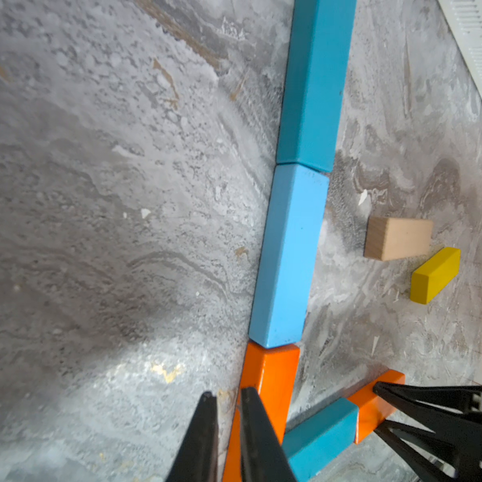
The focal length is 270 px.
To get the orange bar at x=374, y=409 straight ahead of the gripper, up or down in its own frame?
down

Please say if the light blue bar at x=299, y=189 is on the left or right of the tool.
right

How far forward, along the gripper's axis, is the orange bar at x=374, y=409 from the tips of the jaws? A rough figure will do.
0.09 meters

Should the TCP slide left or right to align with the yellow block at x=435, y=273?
right

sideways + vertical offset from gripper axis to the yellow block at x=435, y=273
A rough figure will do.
right by 0.21 meters / down by 0.06 meters

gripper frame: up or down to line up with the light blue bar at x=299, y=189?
up

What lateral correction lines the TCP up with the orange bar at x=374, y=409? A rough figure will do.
right by 0.13 meters

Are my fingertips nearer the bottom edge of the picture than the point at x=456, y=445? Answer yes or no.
no

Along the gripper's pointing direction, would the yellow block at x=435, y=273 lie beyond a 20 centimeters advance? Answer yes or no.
no

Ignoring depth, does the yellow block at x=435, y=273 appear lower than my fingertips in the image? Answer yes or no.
no

